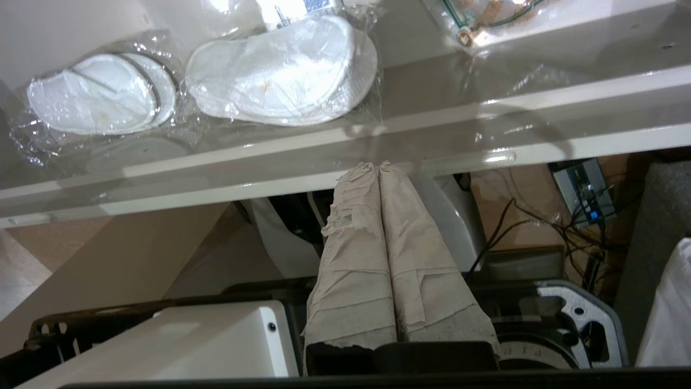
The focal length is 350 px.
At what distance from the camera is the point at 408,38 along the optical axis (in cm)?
42.1

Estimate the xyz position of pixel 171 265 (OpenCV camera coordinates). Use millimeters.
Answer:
(-478, 188, 938)

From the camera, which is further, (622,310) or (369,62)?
(622,310)

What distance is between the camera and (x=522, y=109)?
30.0cm

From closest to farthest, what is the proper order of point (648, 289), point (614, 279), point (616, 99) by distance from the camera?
point (616, 99) < point (648, 289) < point (614, 279)

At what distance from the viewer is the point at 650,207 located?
2.364ft

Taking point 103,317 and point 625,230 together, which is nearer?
point 103,317

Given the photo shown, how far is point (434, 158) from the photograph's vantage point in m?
0.29

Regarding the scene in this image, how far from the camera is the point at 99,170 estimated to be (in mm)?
483

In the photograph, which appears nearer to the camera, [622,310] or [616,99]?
[616,99]

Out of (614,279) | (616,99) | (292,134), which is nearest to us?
(616,99)

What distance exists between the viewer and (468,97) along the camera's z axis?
1.061 feet

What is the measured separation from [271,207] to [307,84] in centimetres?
58.1

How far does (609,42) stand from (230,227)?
0.98 metres

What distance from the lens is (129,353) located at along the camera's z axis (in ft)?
1.02

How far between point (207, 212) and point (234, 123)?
2.371 ft

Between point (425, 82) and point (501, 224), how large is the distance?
749 millimetres

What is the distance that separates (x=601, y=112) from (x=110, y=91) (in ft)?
2.00

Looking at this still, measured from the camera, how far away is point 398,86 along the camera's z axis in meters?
0.39

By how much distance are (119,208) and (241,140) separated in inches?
6.84

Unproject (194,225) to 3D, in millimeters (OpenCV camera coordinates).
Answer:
(-471, 90, 1064)

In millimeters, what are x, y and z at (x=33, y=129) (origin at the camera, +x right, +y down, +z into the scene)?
(-616, -130, 671)

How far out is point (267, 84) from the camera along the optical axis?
0.37m
